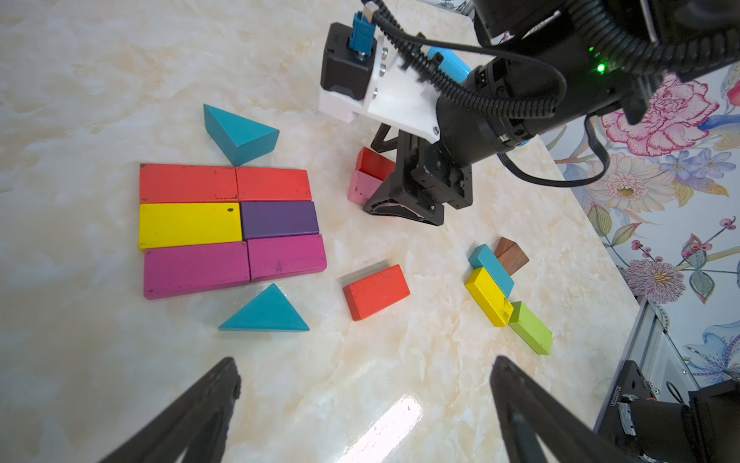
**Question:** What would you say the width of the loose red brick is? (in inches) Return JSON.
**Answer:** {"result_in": 1.2}

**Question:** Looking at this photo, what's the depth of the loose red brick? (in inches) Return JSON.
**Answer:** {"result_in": 9.1}

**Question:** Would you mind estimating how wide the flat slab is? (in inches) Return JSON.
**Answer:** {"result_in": 1.2}

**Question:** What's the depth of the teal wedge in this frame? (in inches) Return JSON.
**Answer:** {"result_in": 8.2}

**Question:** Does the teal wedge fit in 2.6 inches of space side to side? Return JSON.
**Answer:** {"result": true}

